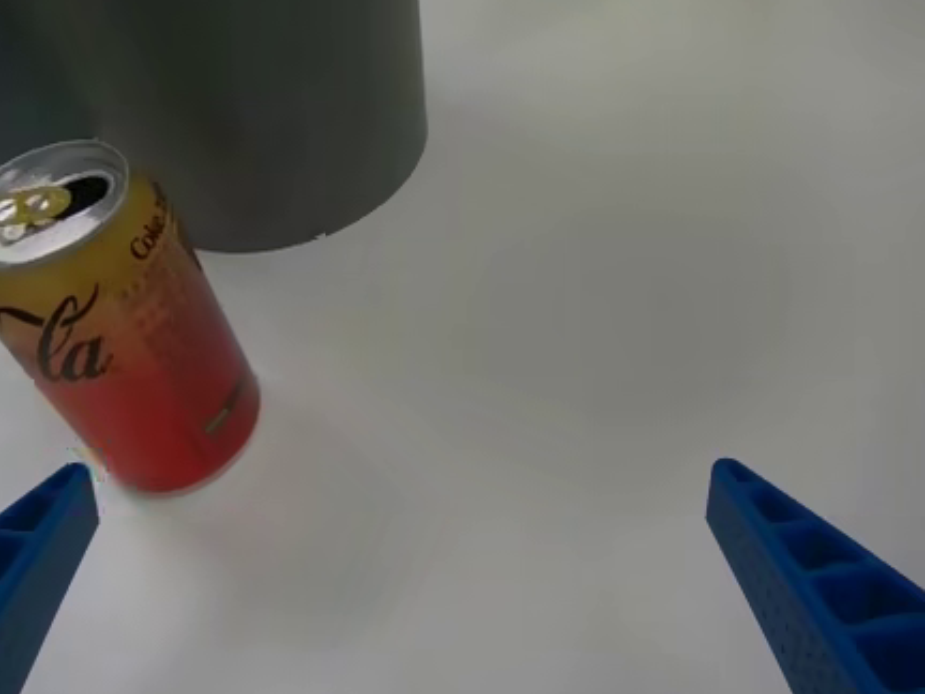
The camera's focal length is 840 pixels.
(1) Report the depth value at the can. (Unit: millimeters) A rough figure will do. Leave out the unit.
Solution: 235
(2) What's the can's width, in millimeters? A rough figure will do. Leave out the unit.
Solution: 61
(3) longest dimension the can
(Unit: millimeters) A rough figure will do. Leave out the unit.
Solution: 128
